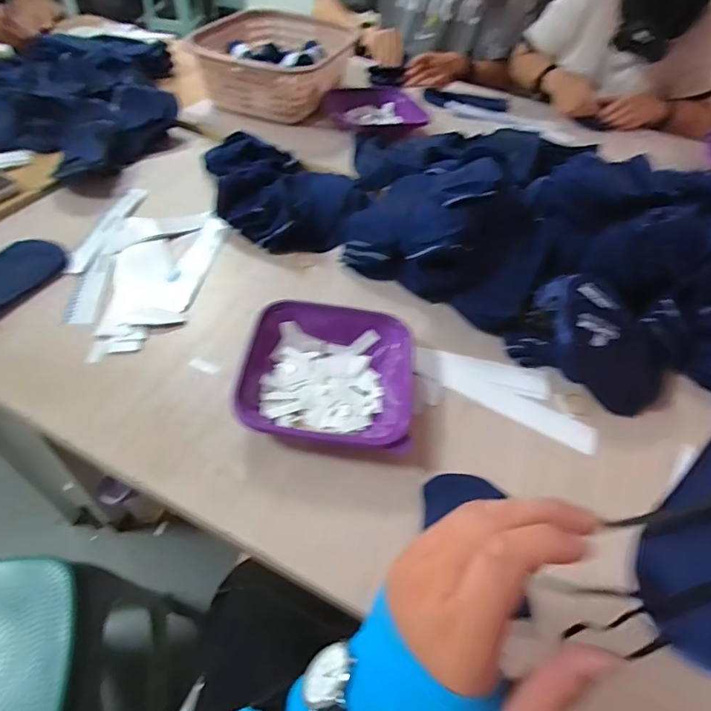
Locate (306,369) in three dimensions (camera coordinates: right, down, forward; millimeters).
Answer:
(-58, 17, 523)

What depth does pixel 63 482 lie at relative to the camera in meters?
1.24

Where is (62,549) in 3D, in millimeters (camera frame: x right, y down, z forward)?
(-913, 606, 1321)

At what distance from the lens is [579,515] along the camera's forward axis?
233 millimetres

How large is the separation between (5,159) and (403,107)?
0.77 metres

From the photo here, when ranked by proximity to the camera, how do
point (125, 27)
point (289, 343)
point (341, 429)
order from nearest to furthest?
point (341, 429) → point (289, 343) → point (125, 27)

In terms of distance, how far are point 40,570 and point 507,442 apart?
0.70m

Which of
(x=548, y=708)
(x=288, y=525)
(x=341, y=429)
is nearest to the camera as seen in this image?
(x=548, y=708)

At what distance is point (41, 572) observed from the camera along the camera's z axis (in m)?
0.65

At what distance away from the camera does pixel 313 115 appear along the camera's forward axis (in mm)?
972

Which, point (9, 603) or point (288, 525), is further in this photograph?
point (9, 603)

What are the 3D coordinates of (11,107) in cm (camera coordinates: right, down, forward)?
(-62.0, -44.4, 79.9)

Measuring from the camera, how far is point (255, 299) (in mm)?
595

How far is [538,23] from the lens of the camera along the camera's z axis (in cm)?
117.1

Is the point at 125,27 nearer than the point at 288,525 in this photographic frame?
No

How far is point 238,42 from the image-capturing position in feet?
3.25

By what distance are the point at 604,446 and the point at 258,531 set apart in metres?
0.38

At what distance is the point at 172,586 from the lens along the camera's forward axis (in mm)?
1155

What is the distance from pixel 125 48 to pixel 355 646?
4.054ft

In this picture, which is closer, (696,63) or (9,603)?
(9,603)

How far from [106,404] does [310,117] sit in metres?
0.76

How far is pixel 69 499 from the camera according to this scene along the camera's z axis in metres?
1.26

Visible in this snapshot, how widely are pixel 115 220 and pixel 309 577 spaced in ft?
1.94
